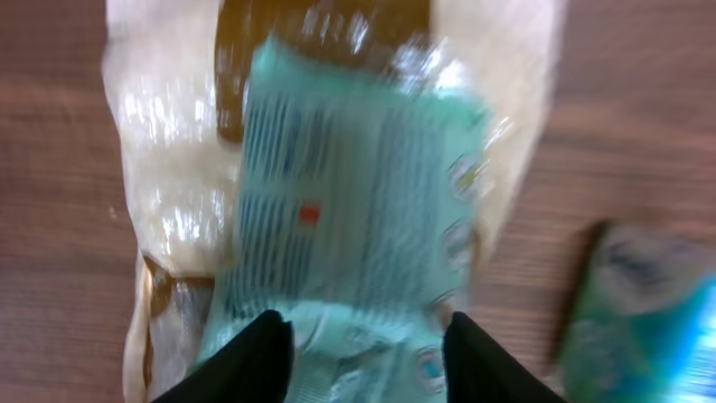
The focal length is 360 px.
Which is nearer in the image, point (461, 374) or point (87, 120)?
point (461, 374)

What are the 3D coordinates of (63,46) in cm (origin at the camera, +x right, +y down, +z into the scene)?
(-10.9, -5.7, 13.3)

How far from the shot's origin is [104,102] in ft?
0.45

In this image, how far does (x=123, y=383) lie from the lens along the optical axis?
0.16 metres

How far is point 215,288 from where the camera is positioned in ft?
0.39

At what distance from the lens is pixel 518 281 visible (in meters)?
0.15

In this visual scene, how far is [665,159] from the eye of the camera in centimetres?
13.3

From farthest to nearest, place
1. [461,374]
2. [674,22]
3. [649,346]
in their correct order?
1. [674,22]
2. [649,346]
3. [461,374]

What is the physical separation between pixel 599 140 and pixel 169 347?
0.554 feet

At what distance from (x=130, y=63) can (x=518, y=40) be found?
135 mm

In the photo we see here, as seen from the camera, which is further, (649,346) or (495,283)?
(495,283)

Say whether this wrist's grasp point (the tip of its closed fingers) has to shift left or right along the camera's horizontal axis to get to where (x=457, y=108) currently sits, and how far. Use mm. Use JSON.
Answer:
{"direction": "right", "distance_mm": 35}

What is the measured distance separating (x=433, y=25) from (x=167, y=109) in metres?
0.10

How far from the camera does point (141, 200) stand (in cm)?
12.4

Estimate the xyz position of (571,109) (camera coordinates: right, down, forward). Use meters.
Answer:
(0.077, -0.034, 0.131)

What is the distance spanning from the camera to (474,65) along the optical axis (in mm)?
126

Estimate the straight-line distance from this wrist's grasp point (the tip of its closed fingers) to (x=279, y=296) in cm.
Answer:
3.4

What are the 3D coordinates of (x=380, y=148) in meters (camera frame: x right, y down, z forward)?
(0.007, -0.018, 0.119)

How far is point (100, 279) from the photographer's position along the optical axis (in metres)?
0.15

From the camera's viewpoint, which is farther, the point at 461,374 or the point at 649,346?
the point at 649,346

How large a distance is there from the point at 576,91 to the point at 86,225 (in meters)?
0.20

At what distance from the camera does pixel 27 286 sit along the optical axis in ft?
0.51

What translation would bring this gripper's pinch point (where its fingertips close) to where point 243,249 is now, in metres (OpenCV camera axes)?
(-0.037, -0.018, 0.023)

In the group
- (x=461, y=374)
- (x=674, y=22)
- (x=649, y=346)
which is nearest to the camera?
(x=461, y=374)

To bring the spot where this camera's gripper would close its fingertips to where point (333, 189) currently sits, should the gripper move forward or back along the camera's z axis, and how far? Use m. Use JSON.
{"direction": "forward", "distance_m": 0.023}

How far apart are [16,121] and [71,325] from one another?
0.286ft
